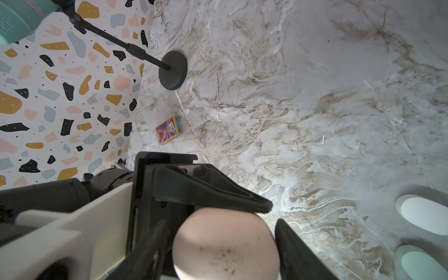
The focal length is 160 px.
1. whats the distance to the pink case at (225,248) from the gripper fingers
1.9 cm.
